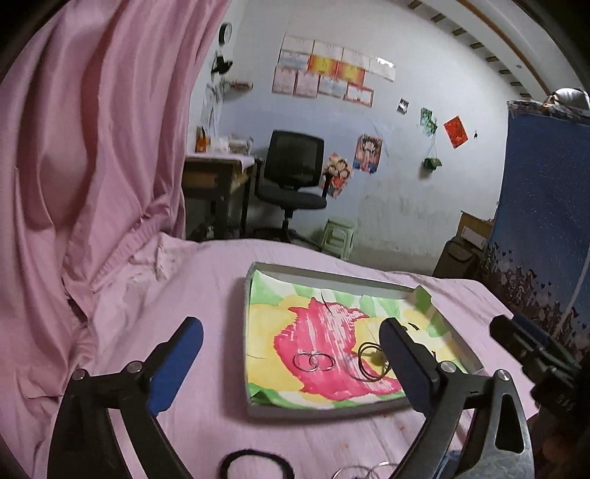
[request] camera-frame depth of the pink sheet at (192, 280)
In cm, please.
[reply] Approximately 34.2 centimeters
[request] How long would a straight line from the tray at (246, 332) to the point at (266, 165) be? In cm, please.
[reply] Approximately 166.7 centimeters
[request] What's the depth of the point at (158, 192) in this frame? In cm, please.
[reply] Approximately 72.9 centimeters
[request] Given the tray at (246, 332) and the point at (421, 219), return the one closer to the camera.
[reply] The tray at (246, 332)
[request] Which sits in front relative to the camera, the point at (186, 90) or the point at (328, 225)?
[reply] The point at (186, 90)
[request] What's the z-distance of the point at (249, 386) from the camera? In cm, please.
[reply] Approximately 16.7 centimeters
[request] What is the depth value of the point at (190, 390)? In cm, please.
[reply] Approximately 16.9 centimeters
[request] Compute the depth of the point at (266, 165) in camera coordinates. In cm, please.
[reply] Approximately 168.9 centimeters
